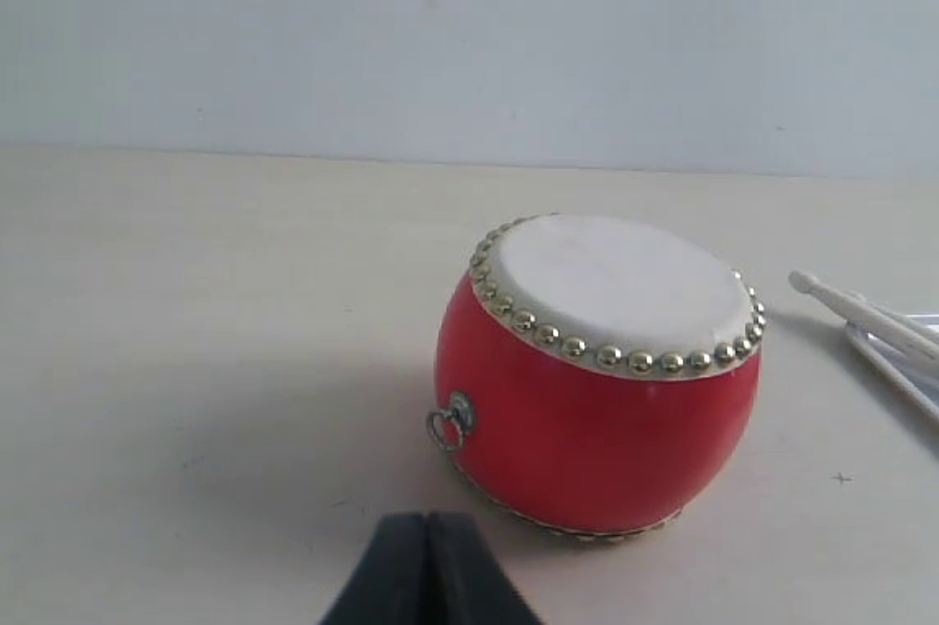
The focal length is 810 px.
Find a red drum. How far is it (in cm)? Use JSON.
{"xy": [596, 361], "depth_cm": 29.3}
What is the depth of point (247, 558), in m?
0.326
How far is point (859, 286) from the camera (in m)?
0.586
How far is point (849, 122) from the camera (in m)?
0.732
